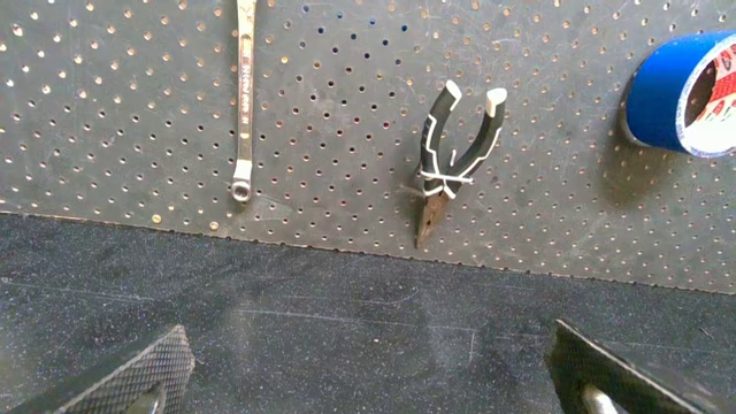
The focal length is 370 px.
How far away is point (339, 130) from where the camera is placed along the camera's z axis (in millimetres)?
324

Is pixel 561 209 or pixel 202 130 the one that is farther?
pixel 561 209

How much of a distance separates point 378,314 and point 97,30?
0.311 metres

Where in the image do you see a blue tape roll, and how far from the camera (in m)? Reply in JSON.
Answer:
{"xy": [684, 93], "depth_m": 0.284}

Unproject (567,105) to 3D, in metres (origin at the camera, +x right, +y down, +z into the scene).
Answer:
(0.183, -0.091, 0.327)

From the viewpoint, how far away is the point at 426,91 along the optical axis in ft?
1.032

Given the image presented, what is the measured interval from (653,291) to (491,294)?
0.207 meters

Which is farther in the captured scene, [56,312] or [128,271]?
[128,271]

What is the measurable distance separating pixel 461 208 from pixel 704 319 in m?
0.283

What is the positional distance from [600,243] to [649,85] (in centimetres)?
16.1

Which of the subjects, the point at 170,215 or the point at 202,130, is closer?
the point at 202,130

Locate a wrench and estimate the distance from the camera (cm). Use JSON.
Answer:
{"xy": [243, 98], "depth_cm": 30.3}

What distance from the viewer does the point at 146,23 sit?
0.916 feet

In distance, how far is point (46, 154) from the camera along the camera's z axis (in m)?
0.316

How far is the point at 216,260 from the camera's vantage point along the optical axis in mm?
331

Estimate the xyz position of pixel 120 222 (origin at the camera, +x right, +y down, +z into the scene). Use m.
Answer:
(-0.225, 0.014, 0.348)

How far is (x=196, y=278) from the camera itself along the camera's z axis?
0.307 meters

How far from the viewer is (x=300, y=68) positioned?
30.1cm

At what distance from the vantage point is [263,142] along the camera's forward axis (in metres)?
0.325
